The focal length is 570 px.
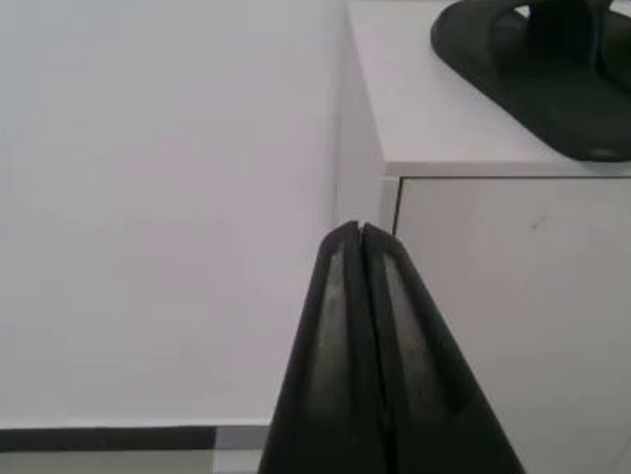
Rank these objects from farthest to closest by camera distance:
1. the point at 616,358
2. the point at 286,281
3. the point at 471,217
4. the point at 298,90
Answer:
1. the point at 286,281
2. the point at 298,90
3. the point at 616,358
4. the point at 471,217

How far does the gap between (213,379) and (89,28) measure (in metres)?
0.455

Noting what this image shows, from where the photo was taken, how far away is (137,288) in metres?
0.632

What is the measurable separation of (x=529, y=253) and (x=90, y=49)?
38.7 centimetres

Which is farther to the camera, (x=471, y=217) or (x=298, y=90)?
(x=298, y=90)

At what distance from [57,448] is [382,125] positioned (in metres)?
0.757

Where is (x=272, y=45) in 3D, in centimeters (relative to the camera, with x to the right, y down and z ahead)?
(-3.7, -16.1, 48.4)

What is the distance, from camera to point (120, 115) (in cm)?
51.2

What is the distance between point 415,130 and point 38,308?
53.6 centimetres

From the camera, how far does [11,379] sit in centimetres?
71.9

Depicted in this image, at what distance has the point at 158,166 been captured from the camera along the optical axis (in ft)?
1.783

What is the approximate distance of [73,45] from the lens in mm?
474

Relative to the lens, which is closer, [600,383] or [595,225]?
[595,225]

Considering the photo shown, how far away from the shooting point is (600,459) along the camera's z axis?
0.466 meters

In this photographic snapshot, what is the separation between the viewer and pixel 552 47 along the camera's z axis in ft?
1.132

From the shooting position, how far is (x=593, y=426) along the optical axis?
0.428 metres

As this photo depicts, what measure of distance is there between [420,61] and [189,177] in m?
0.275

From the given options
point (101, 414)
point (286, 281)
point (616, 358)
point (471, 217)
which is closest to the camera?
point (471, 217)

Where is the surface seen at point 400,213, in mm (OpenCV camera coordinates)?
(41, -11, 277)

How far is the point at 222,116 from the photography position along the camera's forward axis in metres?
0.517

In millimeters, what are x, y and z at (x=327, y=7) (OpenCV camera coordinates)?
(9, -186, 467)

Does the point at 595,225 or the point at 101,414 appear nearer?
the point at 595,225

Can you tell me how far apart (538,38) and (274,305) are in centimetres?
40.7
